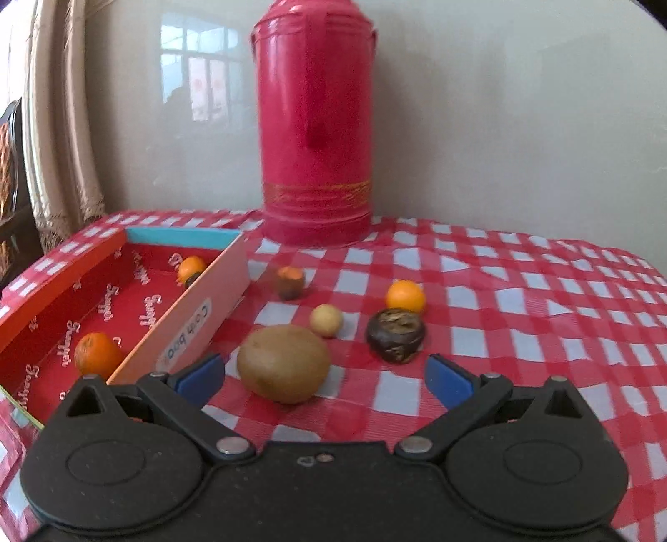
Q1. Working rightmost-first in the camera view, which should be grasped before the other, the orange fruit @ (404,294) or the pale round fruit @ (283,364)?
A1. The orange fruit

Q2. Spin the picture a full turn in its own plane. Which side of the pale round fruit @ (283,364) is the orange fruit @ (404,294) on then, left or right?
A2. Right

